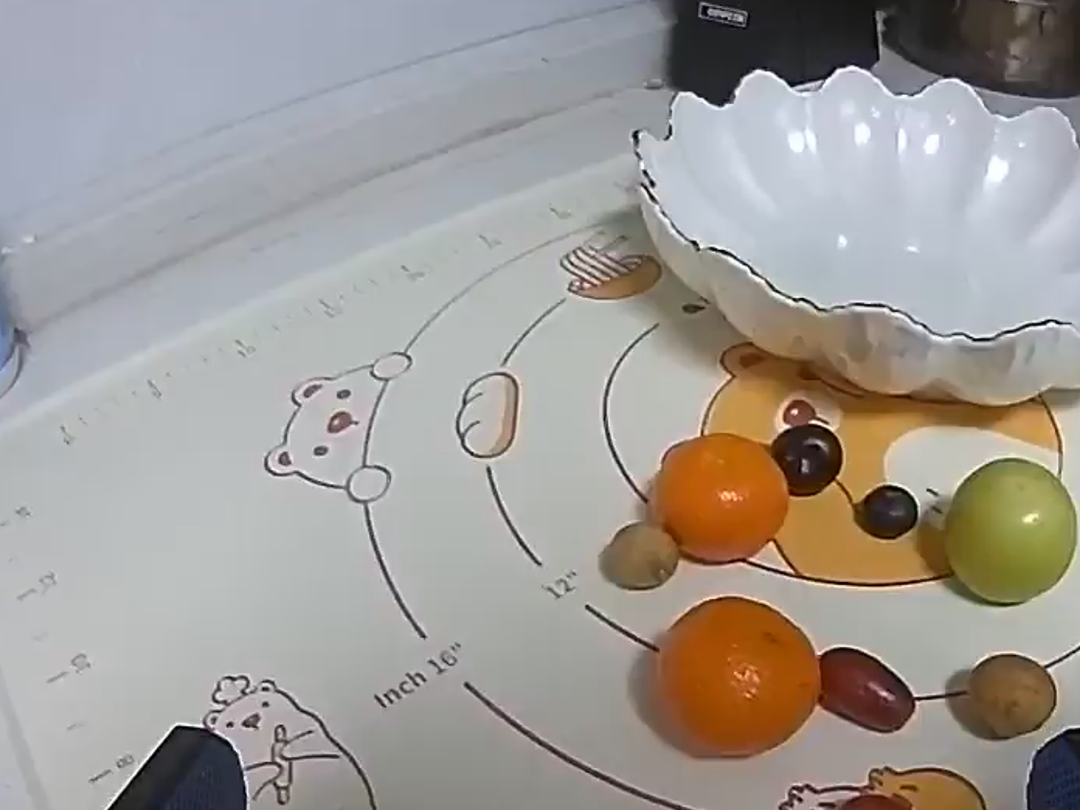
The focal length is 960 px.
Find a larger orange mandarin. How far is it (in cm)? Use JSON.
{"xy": [737, 672], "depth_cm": 25.6}
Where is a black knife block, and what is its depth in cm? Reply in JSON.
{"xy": [798, 6], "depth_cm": 62.1}
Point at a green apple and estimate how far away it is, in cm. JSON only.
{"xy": [1014, 519], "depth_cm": 29.8}
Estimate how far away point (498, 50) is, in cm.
61.0
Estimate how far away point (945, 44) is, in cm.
72.7
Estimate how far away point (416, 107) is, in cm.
57.6
